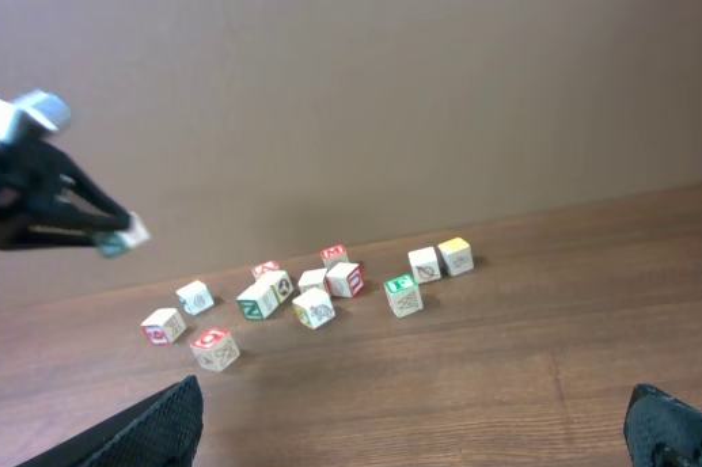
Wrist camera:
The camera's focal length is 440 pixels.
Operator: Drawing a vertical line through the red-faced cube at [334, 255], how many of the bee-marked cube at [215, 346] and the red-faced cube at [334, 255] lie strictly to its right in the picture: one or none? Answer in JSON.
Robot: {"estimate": "none"}
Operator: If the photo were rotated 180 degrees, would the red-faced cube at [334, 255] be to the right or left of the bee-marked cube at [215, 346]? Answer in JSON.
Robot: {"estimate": "left"}
